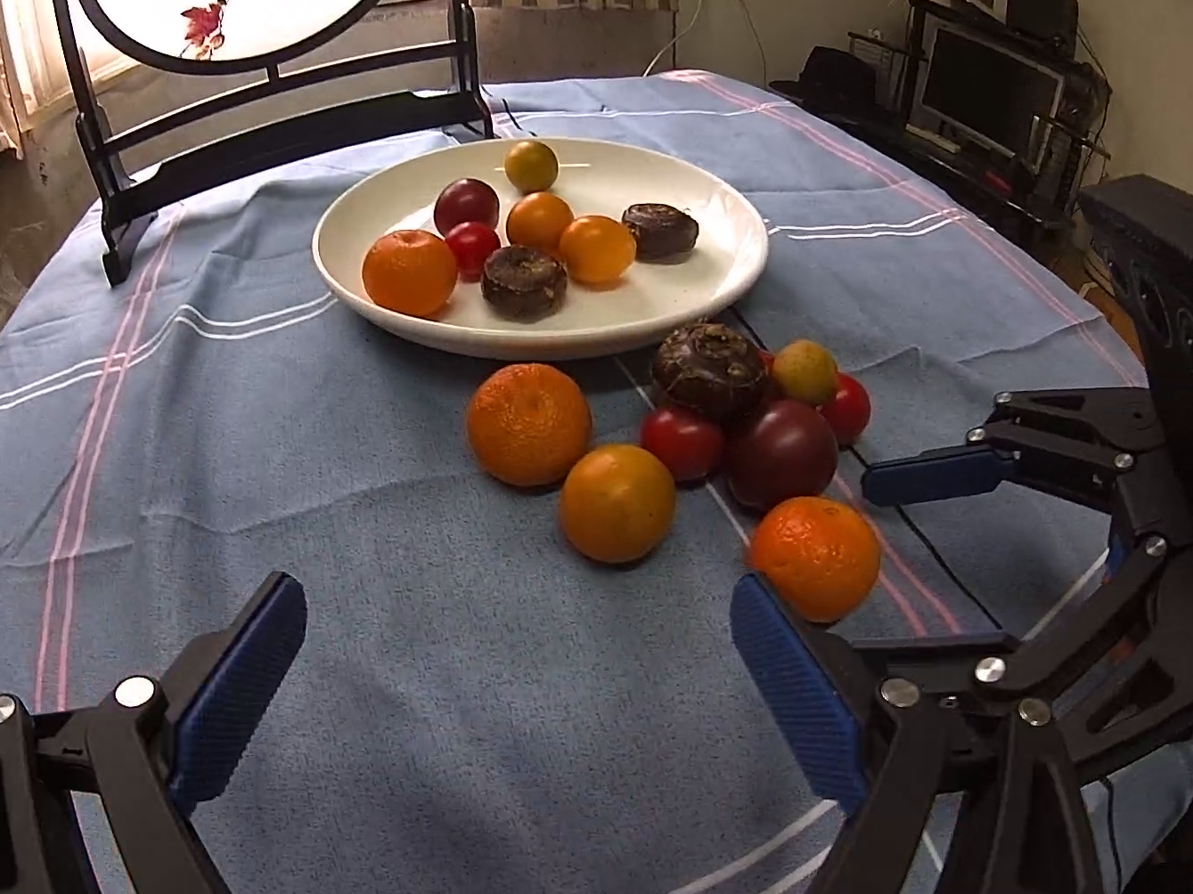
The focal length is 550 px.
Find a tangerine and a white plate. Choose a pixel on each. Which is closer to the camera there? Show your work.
Tangerine: at (527, 419), depth ~ 18.1 cm
White plate: at (601, 174), depth ~ 36.3 cm
Comparison: 18.1 < 36.3
Closer: tangerine
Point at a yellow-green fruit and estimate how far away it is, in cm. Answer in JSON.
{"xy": [804, 371], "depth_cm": 17.6}
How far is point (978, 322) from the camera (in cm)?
26.2
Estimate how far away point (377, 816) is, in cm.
11.7
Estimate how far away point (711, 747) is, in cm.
12.7
